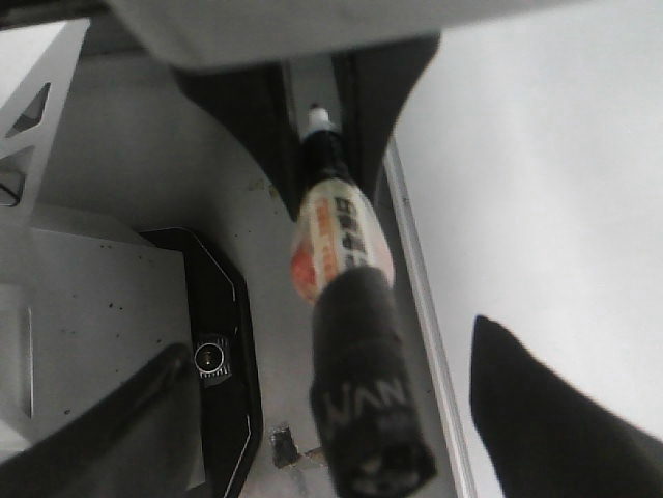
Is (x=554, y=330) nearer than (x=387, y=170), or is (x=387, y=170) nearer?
(x=554, y=330)

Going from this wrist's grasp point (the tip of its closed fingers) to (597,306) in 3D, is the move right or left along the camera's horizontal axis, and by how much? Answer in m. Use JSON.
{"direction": "right", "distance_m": 0.158}

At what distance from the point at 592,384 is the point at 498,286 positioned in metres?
0.08

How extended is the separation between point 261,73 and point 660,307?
26.6 centimetres

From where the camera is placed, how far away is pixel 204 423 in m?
0.87

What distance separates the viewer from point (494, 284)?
14.32 inches

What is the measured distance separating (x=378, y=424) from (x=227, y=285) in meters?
0.94

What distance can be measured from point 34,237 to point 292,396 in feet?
2.12

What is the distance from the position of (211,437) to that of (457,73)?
0.73m

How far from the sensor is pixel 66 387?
1.790 feet

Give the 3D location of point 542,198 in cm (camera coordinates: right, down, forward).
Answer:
(14.0, -2.5, 33.7)

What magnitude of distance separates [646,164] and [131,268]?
2.077 feet

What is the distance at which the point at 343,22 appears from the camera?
0.07 metres

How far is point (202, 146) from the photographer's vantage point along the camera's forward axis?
1176 millimetres

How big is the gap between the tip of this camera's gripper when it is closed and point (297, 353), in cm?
98.2

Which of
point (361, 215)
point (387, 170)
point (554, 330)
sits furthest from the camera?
point (387, 170)

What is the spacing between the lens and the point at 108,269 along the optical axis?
2.178ft

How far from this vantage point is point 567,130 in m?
0.32

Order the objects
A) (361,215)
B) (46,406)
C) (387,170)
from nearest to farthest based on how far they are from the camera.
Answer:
1. (361,215)
2. (387,170)
3. (46,406)

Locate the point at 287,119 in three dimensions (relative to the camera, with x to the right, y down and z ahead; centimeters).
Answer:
(-1.1, -3.2, 13.7)

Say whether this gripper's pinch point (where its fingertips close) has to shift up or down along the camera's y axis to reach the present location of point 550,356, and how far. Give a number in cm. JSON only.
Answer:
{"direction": "down", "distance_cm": 4.5}

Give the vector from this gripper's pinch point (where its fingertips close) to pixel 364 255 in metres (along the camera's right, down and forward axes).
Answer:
(0.006, -0.027, 0.013)

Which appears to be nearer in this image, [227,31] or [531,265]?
[227,31]

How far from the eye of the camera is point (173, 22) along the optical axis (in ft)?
0.23

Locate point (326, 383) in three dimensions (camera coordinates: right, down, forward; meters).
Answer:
(0.000, 0.029, 0.102)

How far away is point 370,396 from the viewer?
0.10m
